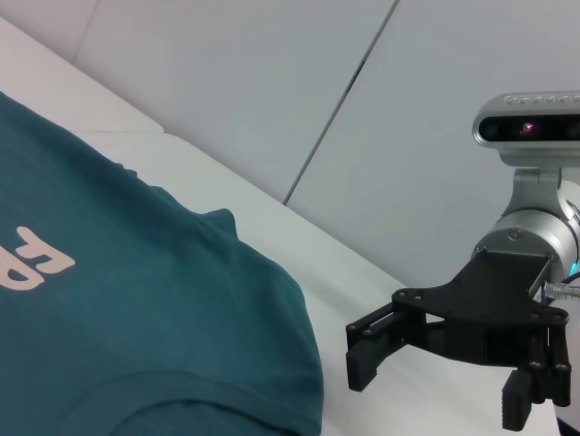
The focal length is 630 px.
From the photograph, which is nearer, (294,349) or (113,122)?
(294,349)

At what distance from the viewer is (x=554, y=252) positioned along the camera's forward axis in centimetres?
39.1

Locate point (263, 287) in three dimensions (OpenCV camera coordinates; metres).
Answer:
(-0.021, 0.057, 0.510)

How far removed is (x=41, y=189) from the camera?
1.648ft

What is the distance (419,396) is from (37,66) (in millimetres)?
612

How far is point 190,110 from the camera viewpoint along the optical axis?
88.3 cm

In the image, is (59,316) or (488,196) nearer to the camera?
(59,316)

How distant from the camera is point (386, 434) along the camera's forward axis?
0.452 metres

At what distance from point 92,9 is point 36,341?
26.84 inches

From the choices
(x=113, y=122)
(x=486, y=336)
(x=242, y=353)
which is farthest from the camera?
(x=113, y=122)

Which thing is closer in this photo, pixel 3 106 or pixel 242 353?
pixel 242 353

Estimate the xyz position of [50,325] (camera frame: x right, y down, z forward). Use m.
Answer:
(-0.136, 0.061, 0.359)

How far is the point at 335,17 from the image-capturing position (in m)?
0.810

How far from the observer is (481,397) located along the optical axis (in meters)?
0.606

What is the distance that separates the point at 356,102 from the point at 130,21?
343mm

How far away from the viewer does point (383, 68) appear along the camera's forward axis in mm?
802

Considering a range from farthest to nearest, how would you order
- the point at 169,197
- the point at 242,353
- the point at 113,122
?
the point at 113,122, the point at 169,197, the point at 242,353

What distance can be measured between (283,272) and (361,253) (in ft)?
1.057

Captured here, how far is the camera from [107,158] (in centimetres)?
65.4

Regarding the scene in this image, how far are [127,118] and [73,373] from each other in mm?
541

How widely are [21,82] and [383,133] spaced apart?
43.7 centimetres

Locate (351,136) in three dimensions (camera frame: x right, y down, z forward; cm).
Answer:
(8.1, -10.7, 82.5)

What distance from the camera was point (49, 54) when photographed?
2.902 feet
